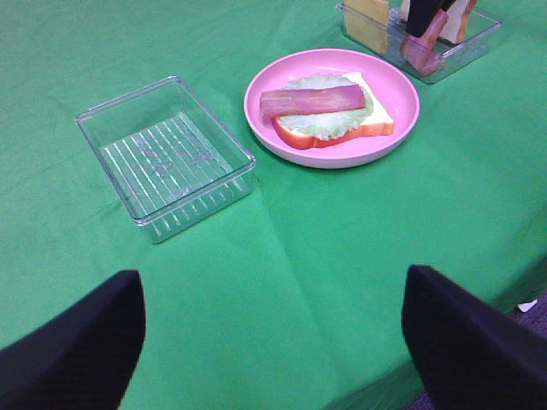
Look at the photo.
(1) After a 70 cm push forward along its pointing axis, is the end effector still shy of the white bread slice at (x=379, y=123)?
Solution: No
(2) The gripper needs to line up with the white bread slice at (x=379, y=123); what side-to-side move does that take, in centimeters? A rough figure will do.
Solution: 13 cm right, more or less.
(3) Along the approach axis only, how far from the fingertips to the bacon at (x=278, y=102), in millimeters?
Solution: 407 mm ahead.
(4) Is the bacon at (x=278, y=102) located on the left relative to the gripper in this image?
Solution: No
